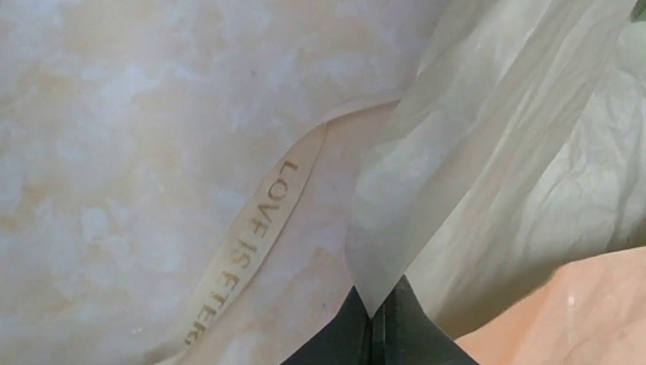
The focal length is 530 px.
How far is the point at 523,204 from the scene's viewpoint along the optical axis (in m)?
0.249

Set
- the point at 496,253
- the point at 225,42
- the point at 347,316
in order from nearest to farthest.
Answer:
the point at 347,316, the point at 496,253, the point at 225,42

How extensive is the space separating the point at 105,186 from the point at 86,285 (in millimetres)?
49

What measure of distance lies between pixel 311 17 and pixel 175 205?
121 mm

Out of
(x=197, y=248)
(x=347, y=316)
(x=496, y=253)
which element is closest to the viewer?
(x=347, y=316)

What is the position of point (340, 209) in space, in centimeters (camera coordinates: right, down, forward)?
(0.9, 1.4, 26.7)

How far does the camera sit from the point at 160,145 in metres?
0.280

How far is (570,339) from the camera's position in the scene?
227 mm

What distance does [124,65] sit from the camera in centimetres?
28.9

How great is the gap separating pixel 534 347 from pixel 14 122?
0.276m

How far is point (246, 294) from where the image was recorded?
0.859 ft

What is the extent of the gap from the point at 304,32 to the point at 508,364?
194 millimetres

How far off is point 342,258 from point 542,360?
105 millimetres

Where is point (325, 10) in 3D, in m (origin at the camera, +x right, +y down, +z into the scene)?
(0.002, -0.091, 0.289)

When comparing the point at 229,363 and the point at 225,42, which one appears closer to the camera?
the point at 229,363

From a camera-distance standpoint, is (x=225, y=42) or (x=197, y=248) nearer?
(x=197, y=248)

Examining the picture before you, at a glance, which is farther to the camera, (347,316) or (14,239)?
(14,239)

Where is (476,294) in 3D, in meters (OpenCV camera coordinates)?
(0.072, 0.052, 0.239)

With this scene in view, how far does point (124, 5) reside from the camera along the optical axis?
29.6 centimetres

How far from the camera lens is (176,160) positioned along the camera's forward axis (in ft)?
0.910

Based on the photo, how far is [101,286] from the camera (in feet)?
0.876

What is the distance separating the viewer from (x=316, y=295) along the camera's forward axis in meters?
0.259

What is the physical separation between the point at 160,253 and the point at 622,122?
0.243m
